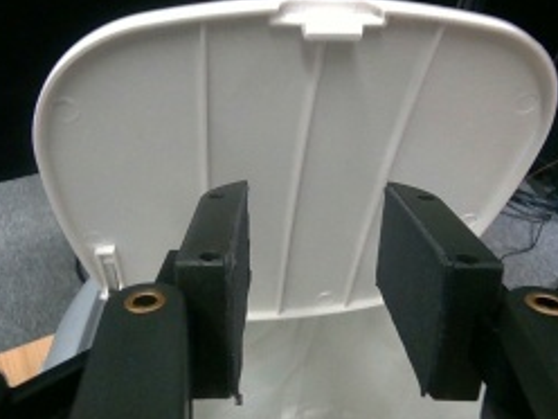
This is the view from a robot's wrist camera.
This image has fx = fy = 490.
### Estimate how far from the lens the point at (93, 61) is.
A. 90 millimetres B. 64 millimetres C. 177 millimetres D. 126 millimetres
D.

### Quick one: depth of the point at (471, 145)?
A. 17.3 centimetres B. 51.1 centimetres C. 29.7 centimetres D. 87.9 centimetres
A.

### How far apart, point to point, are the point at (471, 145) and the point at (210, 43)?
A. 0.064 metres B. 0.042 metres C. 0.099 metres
C.

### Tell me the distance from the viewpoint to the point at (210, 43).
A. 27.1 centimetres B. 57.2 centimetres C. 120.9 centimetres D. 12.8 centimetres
D.

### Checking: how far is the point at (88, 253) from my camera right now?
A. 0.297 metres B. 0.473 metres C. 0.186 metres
C.

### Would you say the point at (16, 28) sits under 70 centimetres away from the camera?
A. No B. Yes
A.

